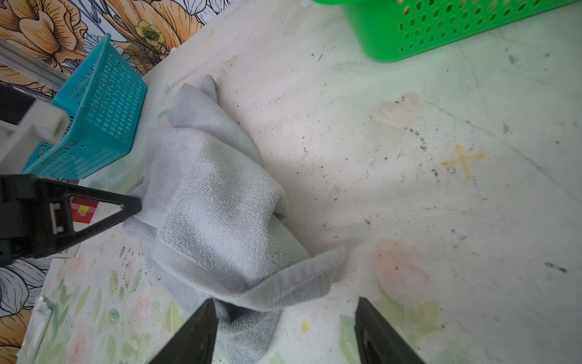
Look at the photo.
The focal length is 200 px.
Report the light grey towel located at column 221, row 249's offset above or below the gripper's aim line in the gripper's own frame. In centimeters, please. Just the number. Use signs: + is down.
2.3
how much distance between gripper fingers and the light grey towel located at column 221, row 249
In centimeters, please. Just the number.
8.5
